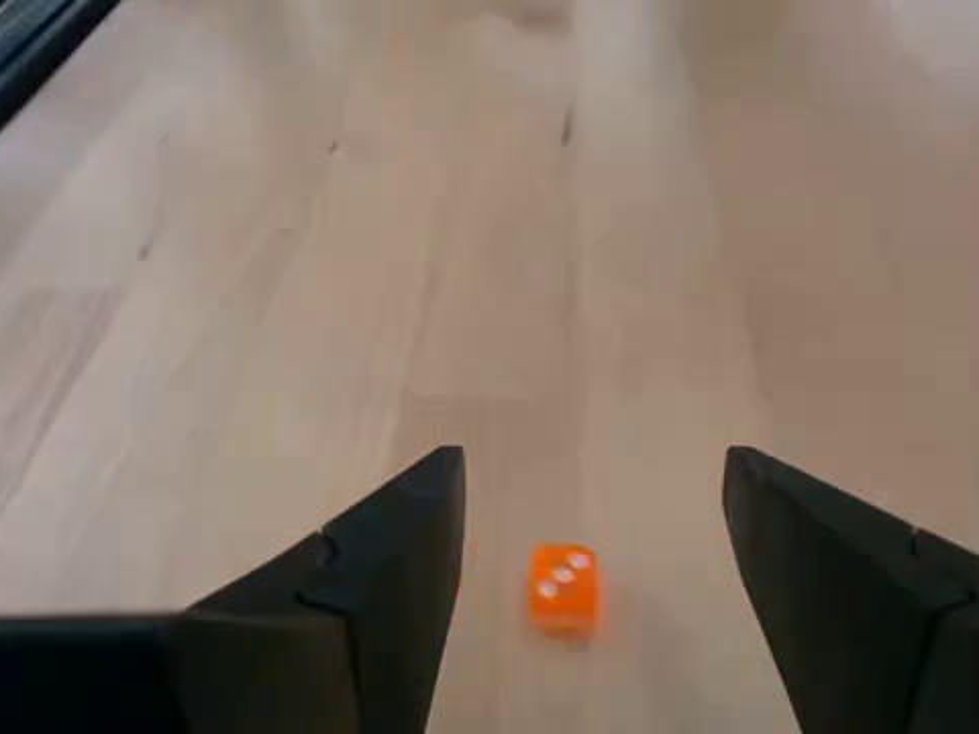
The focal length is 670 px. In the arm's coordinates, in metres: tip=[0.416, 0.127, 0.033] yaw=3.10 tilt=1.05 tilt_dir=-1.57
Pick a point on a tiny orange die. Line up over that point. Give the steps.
Tiny orange die: pixel (563, 584)
Going straight down, the gripper lands at: (603, 571)
Gap right in the picture ≈ -0.008 m
Gap up in the picture ≈ -0.002 m
Picture right, in the arm's axes = (cos(yaw), sin(yaw)) = (cos(3.10), sin(3.10)) = (-0.999, 0.042)
Picture up, in the arm's axes = (-sin(yaw), cos(yaw)) = (-0.042, -0.999)
Move = gap right · picture right + gap up · picture up = -0.008 · (-0.999, 0.042) + (-0.002) · (-0.042, -0.999) = (0.008, 0.002) m
New position = tip + move = (0.416, 0.127) + (0.008, 0.002) = (0.424, 0.129) m
Distance to move = √(0.008² + 0.002²) = 0.008 m
Already lined up (within 0.02 m)? 0.008 < 0.02, so yes
